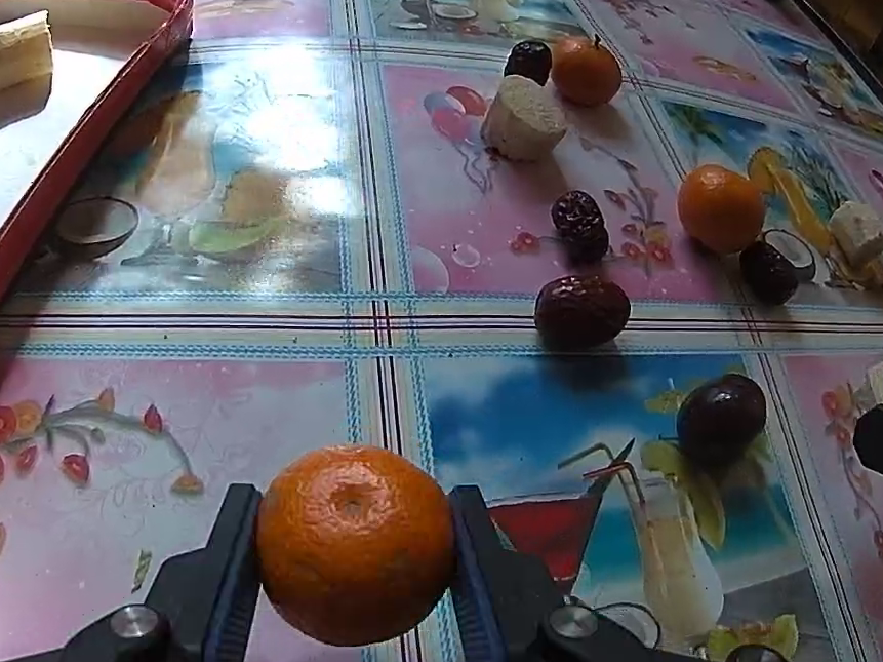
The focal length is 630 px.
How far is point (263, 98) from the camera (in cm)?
23.8
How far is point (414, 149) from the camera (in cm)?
22.9
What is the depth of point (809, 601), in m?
0.14
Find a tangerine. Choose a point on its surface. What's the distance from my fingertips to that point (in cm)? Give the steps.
Where the fingertips would meet: at (353, 503), depth ~ 13.1 cm
Tangerine: at (352, 522), depth ~ 9.8 cm
Forward = object depth - fingertip depth = 9.8 - 13.1 = -3.3 cm
Right of the fingertips ~ 0.0 cm
Down from the fingertips ~ -0.5 cm
Total distance = sqrt(forward**2 + right**2 + down**2) = sqrt((-3.3)**2 + 0.0**2 + (-0.5)**2) = 3.3 cm
